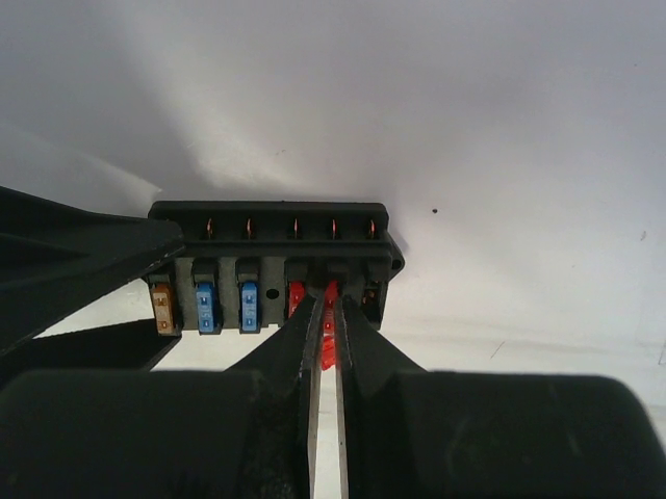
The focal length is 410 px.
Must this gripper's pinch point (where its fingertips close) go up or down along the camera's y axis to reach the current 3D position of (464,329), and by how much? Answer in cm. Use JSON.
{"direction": "down", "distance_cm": 2.2}

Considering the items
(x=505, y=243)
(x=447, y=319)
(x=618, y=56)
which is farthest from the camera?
(x=447, y=319)

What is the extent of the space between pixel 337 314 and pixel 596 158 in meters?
0.13

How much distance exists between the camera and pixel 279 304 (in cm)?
16.2

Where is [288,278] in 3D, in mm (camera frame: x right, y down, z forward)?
(-17, 9, 150)

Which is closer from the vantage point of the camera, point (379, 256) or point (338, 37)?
point (338, 37)

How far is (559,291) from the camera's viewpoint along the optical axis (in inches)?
8.14

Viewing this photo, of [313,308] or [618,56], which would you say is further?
[618,56]

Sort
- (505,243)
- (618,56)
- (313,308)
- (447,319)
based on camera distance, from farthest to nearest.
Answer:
(447,319) → (505,243) → (618,56) → (313,308)

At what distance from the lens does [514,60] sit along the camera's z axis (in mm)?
143

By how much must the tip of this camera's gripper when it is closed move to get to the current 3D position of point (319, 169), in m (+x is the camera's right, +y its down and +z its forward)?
(-0.001, -0.050, 0.010)

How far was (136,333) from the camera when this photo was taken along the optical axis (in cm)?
16.1

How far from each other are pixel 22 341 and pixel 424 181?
0.462 feet

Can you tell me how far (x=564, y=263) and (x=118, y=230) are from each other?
7.63 inches

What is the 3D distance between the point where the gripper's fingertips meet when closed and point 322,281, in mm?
9

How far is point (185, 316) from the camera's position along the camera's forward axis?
0.16m

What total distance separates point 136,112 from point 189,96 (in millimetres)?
20

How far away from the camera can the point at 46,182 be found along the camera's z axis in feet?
0.49

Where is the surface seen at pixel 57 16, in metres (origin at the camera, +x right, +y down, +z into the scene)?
(-0.085, -0.072, 0.123)

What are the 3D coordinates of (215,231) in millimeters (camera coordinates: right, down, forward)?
(-45, -8, 154)

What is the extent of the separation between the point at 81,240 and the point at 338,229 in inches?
3.45

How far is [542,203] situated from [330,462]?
0.676ft

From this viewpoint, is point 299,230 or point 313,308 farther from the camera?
point 299,230

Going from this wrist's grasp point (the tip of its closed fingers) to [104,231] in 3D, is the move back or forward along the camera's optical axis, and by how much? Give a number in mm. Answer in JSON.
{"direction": "back", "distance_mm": 18}

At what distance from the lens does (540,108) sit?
6.06 inches

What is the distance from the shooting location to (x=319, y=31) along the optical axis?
0.434ft

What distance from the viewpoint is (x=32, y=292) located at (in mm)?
100
